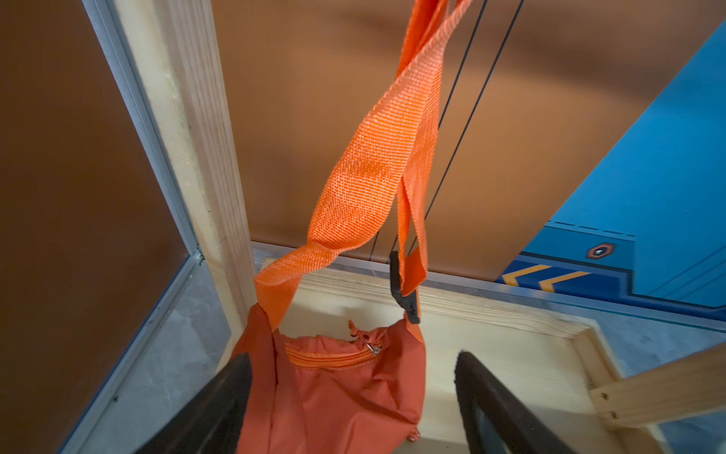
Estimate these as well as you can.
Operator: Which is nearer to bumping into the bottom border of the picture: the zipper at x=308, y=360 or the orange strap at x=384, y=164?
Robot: the zipper
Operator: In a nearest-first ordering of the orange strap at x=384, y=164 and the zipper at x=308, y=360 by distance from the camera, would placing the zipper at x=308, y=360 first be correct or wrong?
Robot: wrong
